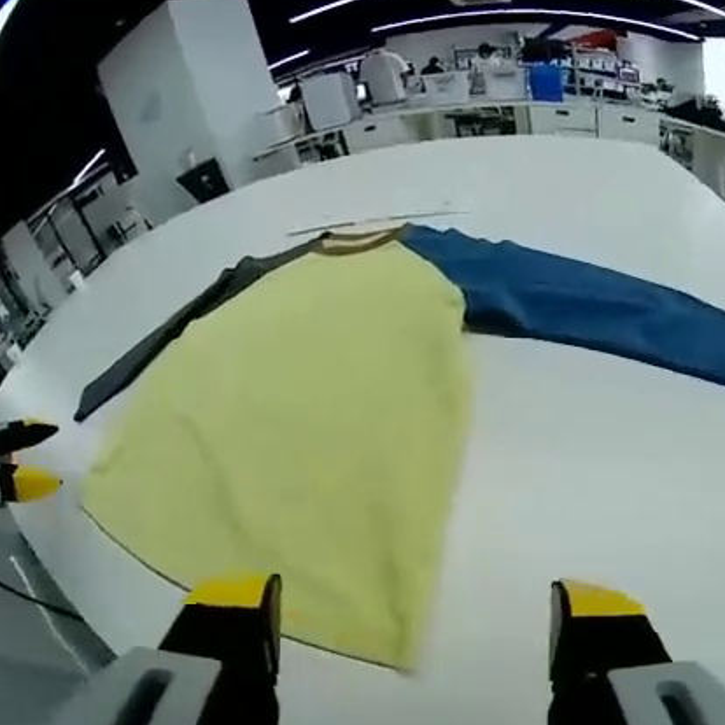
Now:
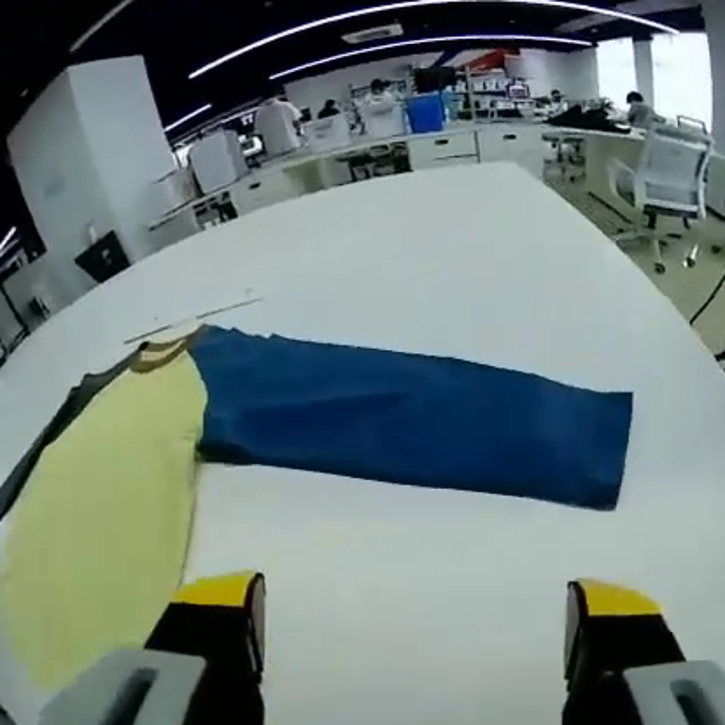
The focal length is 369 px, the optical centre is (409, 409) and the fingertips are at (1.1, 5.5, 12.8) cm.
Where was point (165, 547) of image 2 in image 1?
[440, 408]
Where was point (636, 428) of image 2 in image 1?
out of view
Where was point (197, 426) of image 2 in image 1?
[456, 298]
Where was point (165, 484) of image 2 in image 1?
[438, 344]
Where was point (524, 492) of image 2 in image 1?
out of view
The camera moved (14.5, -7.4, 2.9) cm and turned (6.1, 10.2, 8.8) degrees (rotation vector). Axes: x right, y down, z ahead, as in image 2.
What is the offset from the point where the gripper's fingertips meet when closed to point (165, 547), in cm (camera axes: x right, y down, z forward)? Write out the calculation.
Same point in image 1: (440, 408)
Lens distortion: too large to triangulate
Estimated depth ~ 21.2 cm
Right of the camera ~ -17.8 cm
Down from the camera ~ 10.0 cm
From the fingertips = (right, down, depth) - fingertips = (-17.8, 10.0, 21.2) - (1.1, 5.5, 12.8) = (-18.9, 4.5, 8.4) cm
Between the fingers? no
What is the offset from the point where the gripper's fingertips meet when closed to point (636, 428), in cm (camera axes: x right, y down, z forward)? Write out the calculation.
Same point in image 1: out of view, so can't triangulate
Estimated depth ~ 21.5 cm
Right of the camera ~ 15.3 cm
Down from the camera ~ 1.3 cm
From the fingertips = (right, down, depth) - fingertips = (15.3, 1.3, 21.5) - (1.1, 5.5, 12.8) = (14.2, -4.2, 8.7) cm
Between the fingers? no
